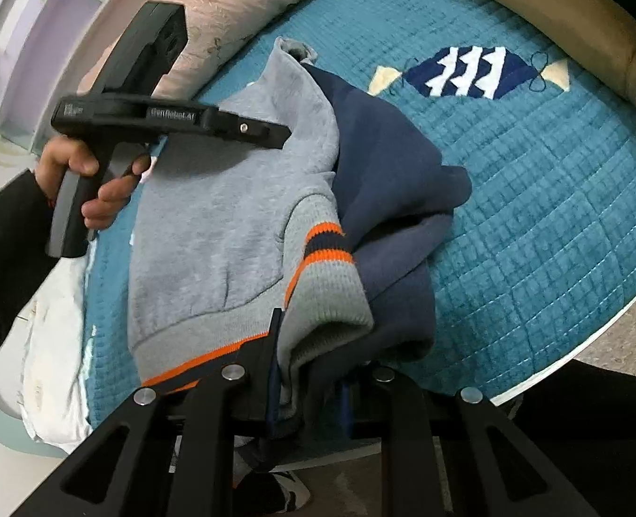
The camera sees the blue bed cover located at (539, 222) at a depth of 11.6 cm.
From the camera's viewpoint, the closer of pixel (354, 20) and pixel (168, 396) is pixel (168, 396).
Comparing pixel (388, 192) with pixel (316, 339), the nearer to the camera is pixel (316, 339).
